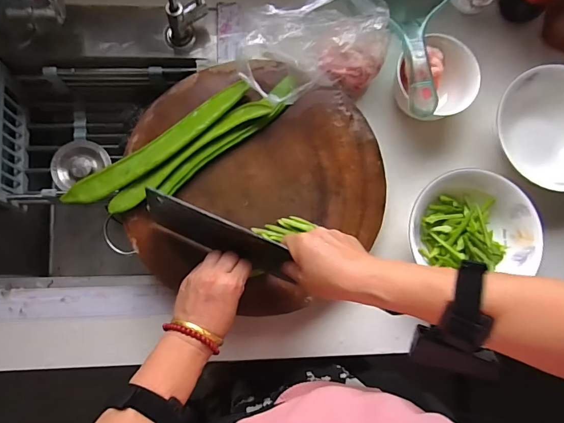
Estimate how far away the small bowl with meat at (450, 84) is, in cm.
54.1
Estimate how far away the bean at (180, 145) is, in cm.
48.9
